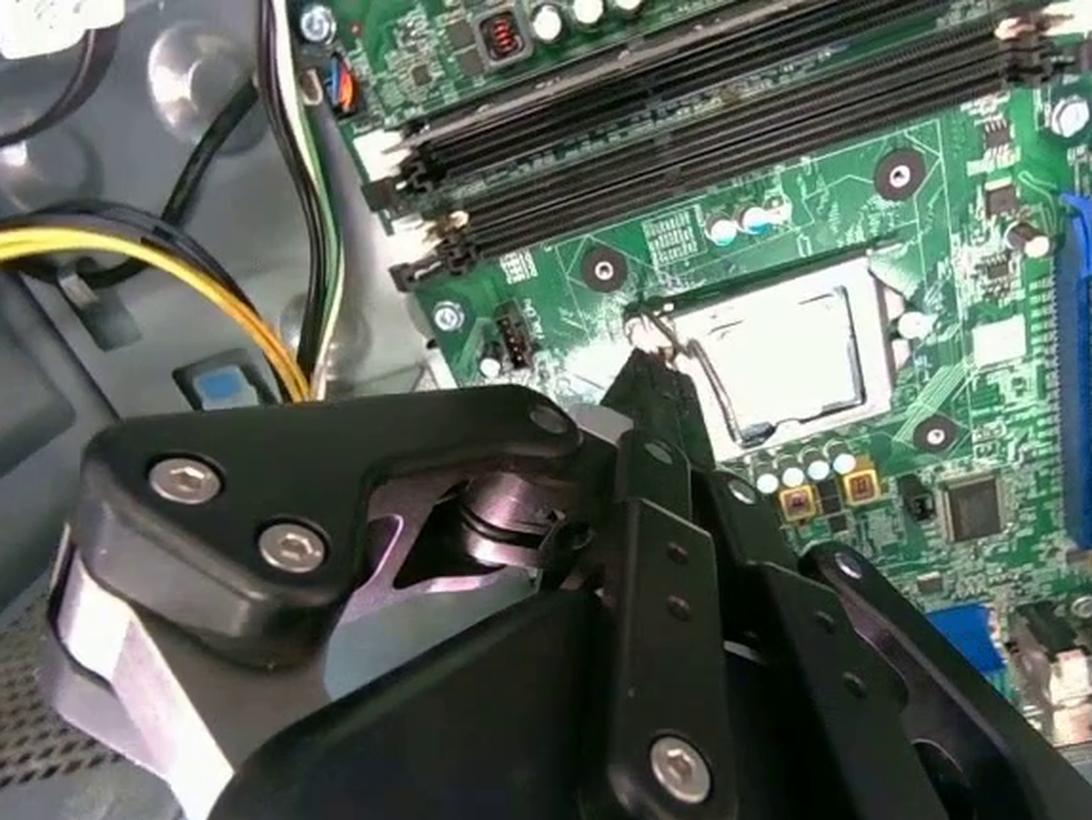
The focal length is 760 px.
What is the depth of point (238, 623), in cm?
6.8
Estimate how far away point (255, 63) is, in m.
0.17
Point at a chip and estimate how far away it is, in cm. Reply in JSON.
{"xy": [971, 510], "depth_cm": 22.7}
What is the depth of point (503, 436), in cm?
10.6
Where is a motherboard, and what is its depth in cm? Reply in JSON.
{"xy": [874, 215], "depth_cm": 18.7}
